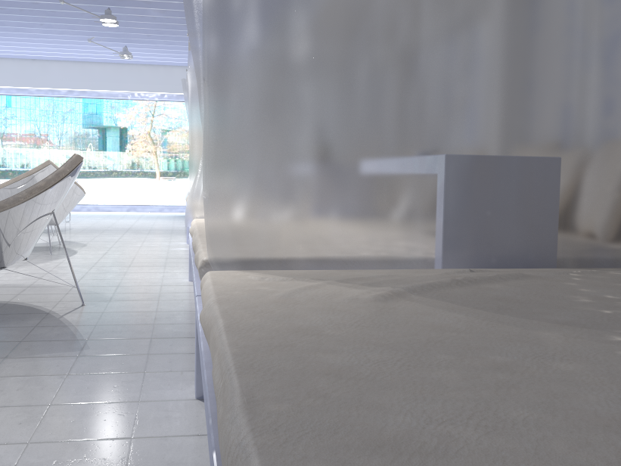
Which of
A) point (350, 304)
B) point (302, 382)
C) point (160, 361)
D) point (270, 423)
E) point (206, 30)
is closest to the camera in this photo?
point (270, 423)

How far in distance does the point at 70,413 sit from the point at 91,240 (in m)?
4.93

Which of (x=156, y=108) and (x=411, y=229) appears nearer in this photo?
(x=411, y=229)

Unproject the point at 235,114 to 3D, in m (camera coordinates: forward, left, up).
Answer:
(2.03, 0.23, 0.36)

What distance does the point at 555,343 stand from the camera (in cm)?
112

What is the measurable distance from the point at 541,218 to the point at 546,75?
0.47 meters

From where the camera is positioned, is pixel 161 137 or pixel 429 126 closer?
pixel 429 126

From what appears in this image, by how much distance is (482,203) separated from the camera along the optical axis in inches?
86.0

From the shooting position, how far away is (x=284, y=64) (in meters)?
2.04

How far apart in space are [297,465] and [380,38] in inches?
66.2

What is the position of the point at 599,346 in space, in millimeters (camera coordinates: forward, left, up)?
(1100, -467, -184)

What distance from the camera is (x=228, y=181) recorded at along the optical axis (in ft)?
6.67

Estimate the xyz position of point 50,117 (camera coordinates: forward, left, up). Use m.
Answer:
(12.42, 4.87, 2.16)

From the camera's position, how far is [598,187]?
7.40ft

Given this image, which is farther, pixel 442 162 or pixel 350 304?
pixel 442 162

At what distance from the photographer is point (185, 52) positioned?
1002 centimetres

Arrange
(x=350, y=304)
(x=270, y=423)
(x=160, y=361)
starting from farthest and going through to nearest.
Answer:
(x=160, y=361) → (x=350, y=304) → (x=270, y=423)

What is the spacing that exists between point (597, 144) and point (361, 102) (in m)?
0.82

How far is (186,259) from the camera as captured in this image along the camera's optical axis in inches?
207

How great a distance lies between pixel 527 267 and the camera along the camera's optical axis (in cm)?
223

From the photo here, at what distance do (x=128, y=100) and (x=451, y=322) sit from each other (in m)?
12.3

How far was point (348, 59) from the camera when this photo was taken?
2.06 metres

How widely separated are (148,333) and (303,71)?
4.44 ft
